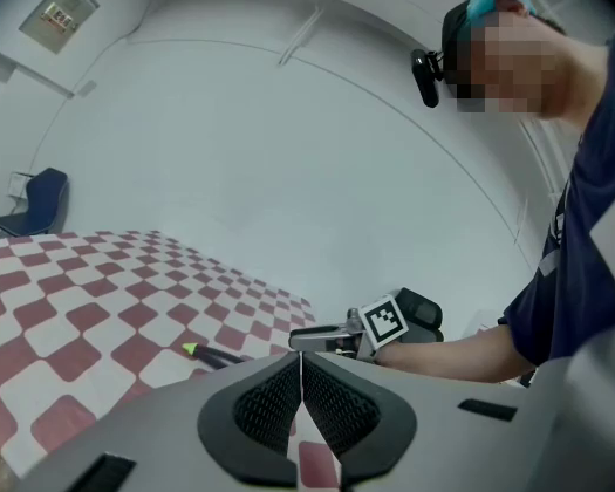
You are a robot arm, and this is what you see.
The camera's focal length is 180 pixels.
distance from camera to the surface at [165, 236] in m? Around 0.85m.
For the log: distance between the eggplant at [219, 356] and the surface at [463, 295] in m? Around 1.64m.
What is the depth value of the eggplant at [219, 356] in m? Around 0.28m.
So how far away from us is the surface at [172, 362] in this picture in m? Around 0.23m.
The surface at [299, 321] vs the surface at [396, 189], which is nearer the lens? The surface at [299, 321].
